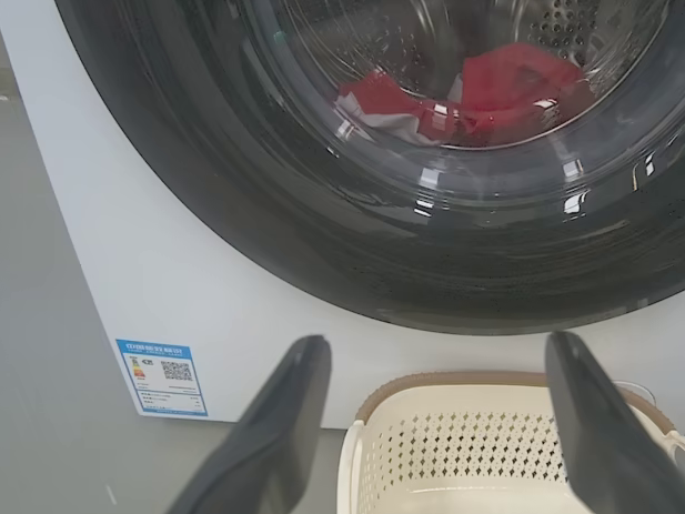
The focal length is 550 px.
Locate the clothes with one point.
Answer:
(492, 91)

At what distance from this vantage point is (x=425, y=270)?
0.386 meters

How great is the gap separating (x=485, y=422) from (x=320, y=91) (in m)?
0.338

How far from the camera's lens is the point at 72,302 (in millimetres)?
748

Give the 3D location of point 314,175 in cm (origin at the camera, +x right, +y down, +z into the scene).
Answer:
(-1.8, -5.4, 37.2)

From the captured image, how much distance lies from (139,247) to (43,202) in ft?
1.784

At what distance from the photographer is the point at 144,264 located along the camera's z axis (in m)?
0.472

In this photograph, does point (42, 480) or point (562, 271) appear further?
point (42, 480)

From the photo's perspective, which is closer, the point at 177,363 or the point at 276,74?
the point at 276,74

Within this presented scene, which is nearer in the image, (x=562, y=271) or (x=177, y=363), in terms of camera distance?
(x=562, y=271)

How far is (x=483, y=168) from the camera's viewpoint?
0.407 m

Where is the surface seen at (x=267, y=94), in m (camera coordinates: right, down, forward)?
(-0.047, -0.104, 0.361)

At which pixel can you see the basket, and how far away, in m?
[446,450], 0.529 m

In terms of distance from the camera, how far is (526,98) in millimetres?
415

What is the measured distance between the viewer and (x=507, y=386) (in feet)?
1.598

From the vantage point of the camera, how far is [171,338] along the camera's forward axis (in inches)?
20.72

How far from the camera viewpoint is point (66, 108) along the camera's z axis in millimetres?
390

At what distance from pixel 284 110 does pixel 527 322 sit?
9.06 inches

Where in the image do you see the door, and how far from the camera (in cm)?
(147, 150), 36.6 cm

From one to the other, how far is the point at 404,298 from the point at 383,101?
16.5 cm
